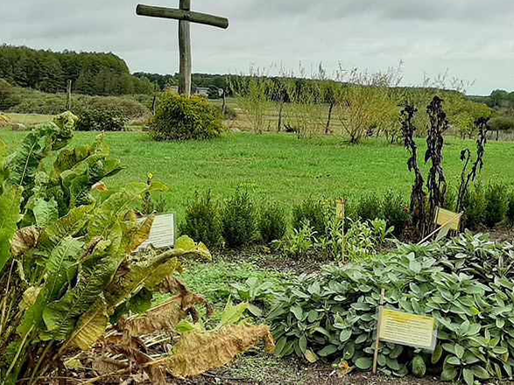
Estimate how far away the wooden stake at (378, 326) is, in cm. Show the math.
Edge pixels: (382, 288), (373, 374)
Actual size ≈ 35.8 cm
Size in the image = sqrt((382 - 373)^2 + (374 - 288)^2) = 86 px
Focal length ≈ 610 px
Depth = focal length * actual size / size in the image = 610 * 35.8 / 86 = 253.9 cm
